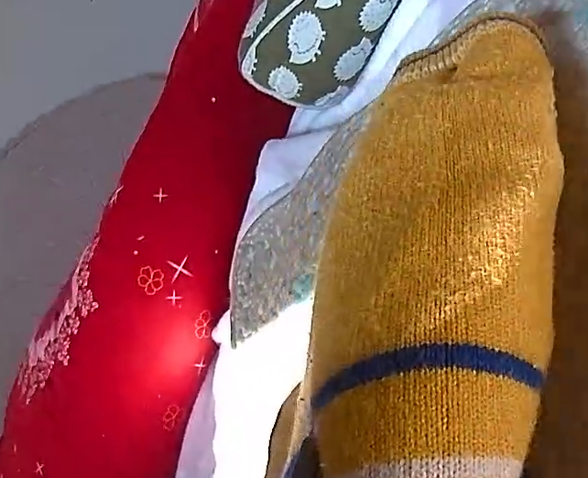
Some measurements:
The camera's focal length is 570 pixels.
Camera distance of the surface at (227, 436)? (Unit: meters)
0.506 meters
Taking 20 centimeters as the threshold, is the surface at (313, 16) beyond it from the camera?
Yes
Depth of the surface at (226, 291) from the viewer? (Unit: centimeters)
69.4 centimeters
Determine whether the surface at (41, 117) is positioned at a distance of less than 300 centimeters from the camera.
Yes
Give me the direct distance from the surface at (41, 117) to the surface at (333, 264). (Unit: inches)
68.0 inches
